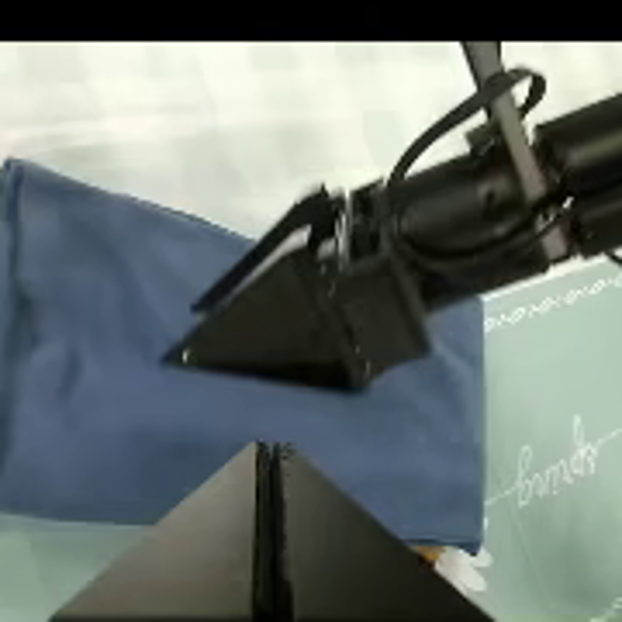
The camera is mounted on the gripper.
Q1. For this image, determine the depth of point (568, 523). Answer in cm. Number only.
A1. 61.1

Q2. For this image, determine the depth of point (620, 139). Answer in cm. Number only.
A2. 32.9

Q3. For this image, determine the depth of point (609, 215). Answer in cm. Number only.
A3. 34.0

Q4. For this image, determine the depth of point (257, 305). Answer in cm. Number only.
A4. 36.9

Q5. For this image, determine the depth of point (63, 67). Answer in cm. Number only.
A5. 48.9

Q6. For this image, determine the depth of point (291, 371). Answer in cm. Number only.
A6. 37.8

Q7. How far from the camera would you say point (150, 253) is? Answer in cm. Number only.
A7. 47.2

